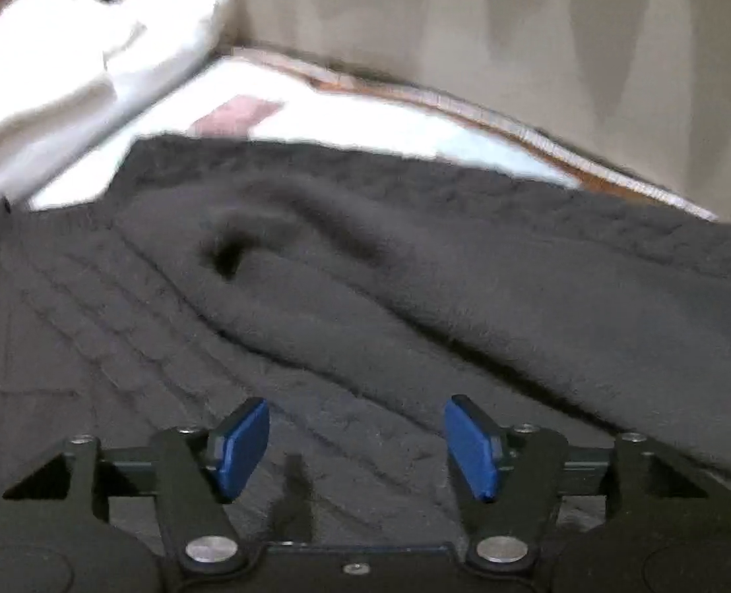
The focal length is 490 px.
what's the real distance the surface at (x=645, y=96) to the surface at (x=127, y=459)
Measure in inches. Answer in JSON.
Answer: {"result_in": 11.8}
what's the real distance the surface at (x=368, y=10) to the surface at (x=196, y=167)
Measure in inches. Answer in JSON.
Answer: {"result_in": 7.8}
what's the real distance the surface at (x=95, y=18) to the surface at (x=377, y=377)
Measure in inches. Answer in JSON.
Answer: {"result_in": 14.9}
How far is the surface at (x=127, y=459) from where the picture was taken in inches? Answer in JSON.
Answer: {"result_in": 3.2}
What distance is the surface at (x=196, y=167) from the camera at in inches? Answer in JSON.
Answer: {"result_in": 9.9}
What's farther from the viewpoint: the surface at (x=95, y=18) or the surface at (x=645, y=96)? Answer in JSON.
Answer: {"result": "surface at (x=95, y=18)"}
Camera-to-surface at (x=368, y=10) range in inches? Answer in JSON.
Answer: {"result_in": 13.2}
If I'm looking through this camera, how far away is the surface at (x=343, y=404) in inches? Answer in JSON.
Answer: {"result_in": 6.8}
